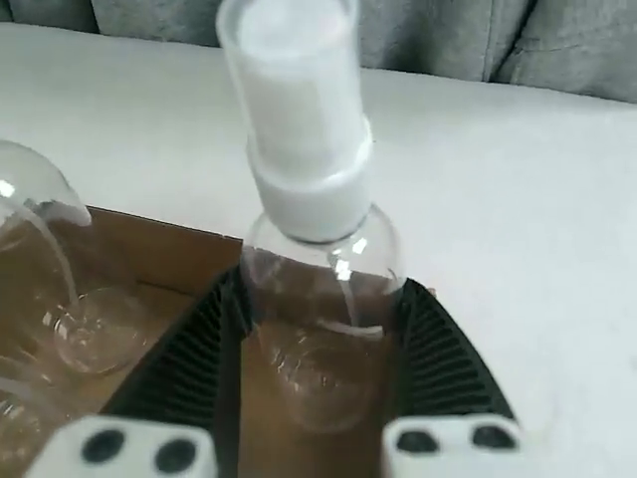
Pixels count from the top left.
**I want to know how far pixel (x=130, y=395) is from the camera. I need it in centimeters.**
8.6 cm.

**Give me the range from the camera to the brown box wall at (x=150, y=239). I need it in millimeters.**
177 mm.

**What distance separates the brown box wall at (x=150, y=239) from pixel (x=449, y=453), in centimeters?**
14.2 cm.

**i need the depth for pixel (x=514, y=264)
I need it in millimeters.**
226 mm.

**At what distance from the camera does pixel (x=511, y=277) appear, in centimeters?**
22.1 cm.

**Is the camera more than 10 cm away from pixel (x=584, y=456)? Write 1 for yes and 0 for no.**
1

